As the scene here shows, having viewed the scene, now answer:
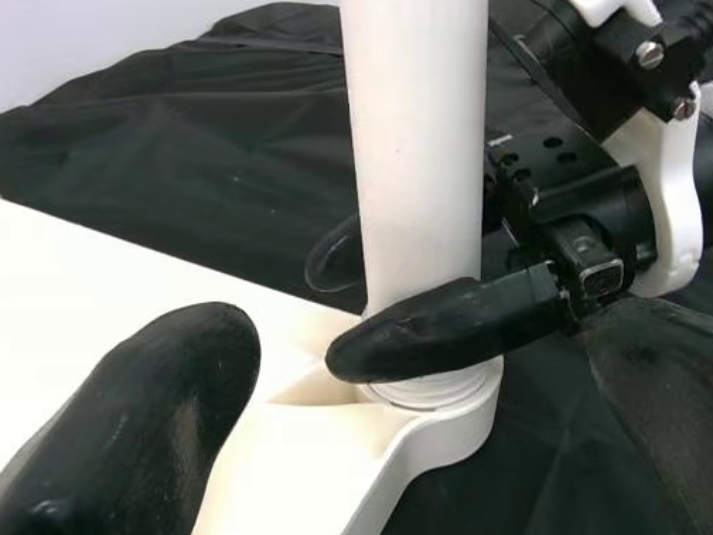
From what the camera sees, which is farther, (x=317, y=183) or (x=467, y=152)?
(x=317, y=183)

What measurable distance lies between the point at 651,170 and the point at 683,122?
0.02 meters

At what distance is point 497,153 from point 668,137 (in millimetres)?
52

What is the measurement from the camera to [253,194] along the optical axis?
1.283 ft

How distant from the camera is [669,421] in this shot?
0.08 metres

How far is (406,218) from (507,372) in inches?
4.71

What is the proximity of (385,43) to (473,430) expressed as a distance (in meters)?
0.14

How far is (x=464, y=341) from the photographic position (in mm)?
160

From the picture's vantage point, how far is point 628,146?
0.543ft

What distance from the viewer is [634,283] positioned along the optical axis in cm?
18.2

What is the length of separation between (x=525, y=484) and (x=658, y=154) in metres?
0.13

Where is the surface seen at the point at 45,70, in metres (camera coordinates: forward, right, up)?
(0.560, -0.294, 0.187)

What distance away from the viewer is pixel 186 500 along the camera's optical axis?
74 mm

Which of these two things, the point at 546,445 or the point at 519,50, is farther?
the point at 546,445

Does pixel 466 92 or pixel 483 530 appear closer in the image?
pixel 466 92

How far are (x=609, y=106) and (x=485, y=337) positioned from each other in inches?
2.75

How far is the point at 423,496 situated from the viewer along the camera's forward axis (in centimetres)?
22.4

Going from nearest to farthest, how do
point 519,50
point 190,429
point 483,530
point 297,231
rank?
point 190,429 → point 519,50 → point 483,530 → point 297,231

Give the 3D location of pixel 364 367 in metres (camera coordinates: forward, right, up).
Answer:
(0.168, 0.002, -0.029)

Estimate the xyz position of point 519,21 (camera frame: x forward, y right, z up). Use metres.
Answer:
(0.148, 0.042, 0.063)

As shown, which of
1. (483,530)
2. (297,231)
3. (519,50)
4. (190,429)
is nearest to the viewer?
(190,429)

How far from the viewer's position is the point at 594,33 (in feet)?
0.45

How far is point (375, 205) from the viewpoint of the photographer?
6.94 inches
